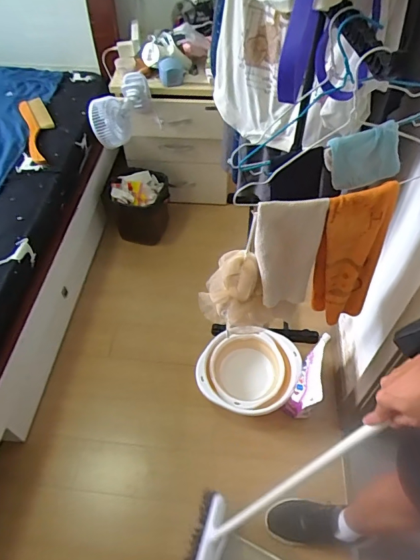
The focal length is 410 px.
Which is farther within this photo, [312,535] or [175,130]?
[175,130]

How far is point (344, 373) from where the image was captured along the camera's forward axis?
51.25 inches

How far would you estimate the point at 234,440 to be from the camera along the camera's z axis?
4.232 ft

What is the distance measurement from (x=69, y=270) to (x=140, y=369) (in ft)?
1.455

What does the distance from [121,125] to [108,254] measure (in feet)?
1.697

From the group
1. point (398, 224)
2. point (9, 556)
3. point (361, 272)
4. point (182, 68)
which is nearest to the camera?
point (361, 272)

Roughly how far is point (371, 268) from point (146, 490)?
0.897 meters

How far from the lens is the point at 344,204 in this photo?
724 mm

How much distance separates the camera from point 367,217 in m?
0.754

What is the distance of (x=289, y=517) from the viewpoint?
3.641ft

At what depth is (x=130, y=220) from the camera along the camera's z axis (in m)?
1.720

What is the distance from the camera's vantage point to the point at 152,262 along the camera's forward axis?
1726mm

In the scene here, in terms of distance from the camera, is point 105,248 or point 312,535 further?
point 105,248

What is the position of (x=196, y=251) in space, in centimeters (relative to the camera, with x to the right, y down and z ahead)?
(-6.0, -12.4, 180.6)

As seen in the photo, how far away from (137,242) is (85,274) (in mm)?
266

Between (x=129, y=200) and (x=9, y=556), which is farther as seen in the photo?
(x=129, y=200)

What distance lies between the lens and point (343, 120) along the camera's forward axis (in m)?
0.805

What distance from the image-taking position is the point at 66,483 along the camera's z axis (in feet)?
4.067

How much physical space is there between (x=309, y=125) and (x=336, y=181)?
19.5 cm

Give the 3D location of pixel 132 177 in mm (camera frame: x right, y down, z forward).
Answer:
(-308, -406, 1635)

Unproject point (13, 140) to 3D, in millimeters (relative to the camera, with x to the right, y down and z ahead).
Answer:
(-687, -486, 1443)

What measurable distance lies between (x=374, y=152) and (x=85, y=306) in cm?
114.2

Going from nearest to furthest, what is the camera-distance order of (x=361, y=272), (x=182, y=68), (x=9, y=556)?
(x=361, y=272) < (x=9, y=556) < (x=182, y=68)
